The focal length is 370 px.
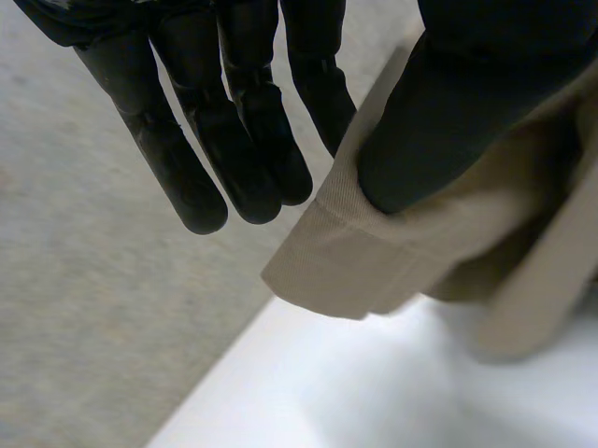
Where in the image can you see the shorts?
(374, 270)

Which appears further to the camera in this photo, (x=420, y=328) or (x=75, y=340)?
(x=75, y=340)

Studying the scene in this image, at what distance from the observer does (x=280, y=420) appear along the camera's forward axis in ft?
1.307

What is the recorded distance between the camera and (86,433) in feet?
1.719

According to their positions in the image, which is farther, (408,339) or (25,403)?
(25,403)

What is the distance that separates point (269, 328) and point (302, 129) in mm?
349

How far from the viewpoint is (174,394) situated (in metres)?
0.569

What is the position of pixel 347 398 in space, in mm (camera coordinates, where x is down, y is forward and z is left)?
(167, 356, -46)

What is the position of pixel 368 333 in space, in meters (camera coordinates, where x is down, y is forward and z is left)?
(0.115, 0.395, -0.074)

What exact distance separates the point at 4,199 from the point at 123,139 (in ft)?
0.574

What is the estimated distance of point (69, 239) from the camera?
0.521 m

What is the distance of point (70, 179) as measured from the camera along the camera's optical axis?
0.523 m

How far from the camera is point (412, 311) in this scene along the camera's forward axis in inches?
14.76

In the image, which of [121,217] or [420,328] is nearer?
[420,328]

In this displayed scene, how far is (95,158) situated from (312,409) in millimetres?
456

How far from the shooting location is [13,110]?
0.500 metres

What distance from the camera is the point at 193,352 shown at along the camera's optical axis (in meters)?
0.581

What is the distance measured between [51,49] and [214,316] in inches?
18.16
